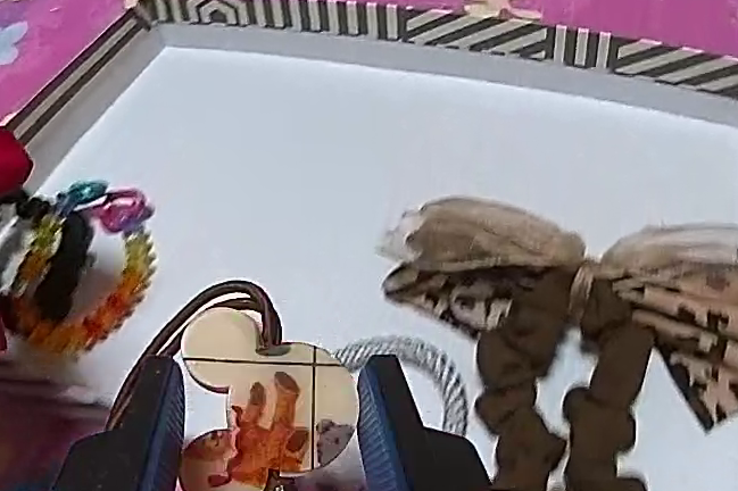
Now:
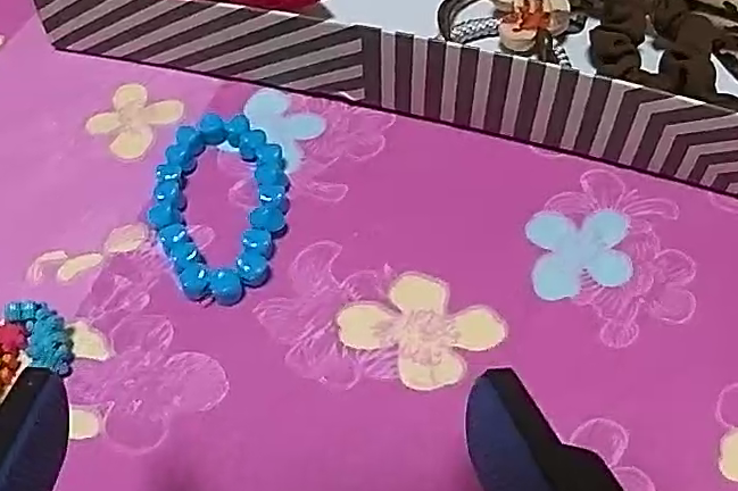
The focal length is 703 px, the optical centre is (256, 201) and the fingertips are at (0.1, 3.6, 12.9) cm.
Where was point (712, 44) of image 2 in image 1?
[651, 366]
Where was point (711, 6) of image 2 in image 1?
[660, 310]
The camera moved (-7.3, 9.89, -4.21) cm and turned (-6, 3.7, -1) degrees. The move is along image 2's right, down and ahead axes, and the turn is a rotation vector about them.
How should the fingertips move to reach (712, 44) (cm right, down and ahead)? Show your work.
Match in image 1: (651, 366)
Lens distortion: too large to triangulate
Depth ≈ 25.1 cm
Right of the camera ≈ 19.7 cm
Down from the camera ≈ -6.8 cm
From the fingertips = (right, down, depth) - fingertips = (19.7, -6.8, 25.1) - (0.1, 3.6, 12.9) = (19.6, -10.4, 12.2) cm
If I closed now, would that point be between the fingertips? no
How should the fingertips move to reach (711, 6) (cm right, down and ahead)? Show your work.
Match in image 1: (660, 310)
Lens distortion: too large to triangulate
Depth ≈ 23.9 cm
Right of the camera ≈ 18.9 cm
Down from the camera ≈ -8.1 cm
From the fingertips = (right, down, depth) - fingertips = (18.9, -8.1, 23.9) - (0.1, 3.6, 12.9) = (18.8, -11.7, 11.0) cm
If I closed now, would that point be between the fingertips? no
